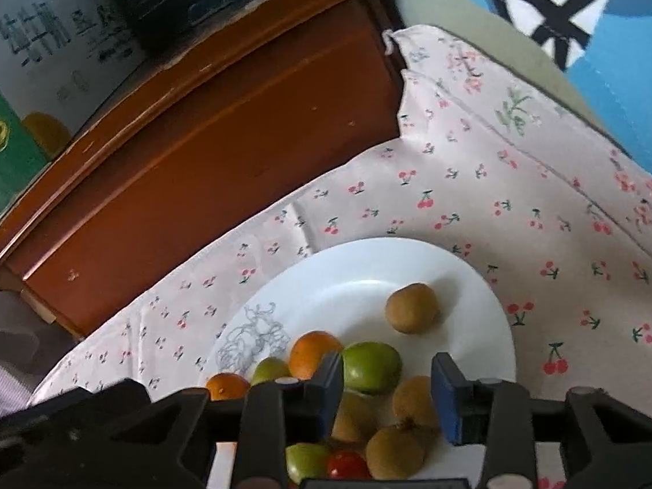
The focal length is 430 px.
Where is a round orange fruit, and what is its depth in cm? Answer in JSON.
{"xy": [310, 348], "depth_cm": 23.1}
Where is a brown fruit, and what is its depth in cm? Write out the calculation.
Position in the image: (412, 310)
Endpoints: (387, 320), (437, 300)
Span in the image = sqrt((437 - 387)^2 + (320 - 300)^2) = 54 px
Real span: about 3.0 cm
Distance = focal length * real span / span in the image = 430 * 3.0 / 54 = 23.9 cm
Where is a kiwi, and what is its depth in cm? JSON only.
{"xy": [393, 454], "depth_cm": 17.9}
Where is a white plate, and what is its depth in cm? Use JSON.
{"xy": [336, 291], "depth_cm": 28.8}
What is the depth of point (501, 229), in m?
0.271
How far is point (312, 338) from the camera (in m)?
0.235
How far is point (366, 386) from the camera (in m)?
0.212
